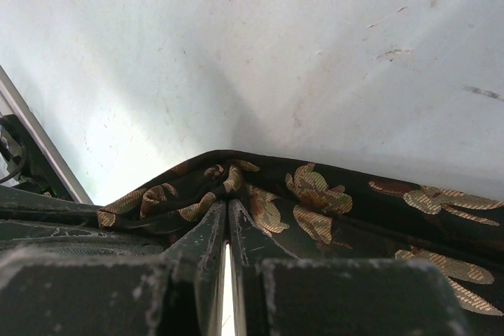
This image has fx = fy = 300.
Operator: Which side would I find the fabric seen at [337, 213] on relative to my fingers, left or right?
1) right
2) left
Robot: 1
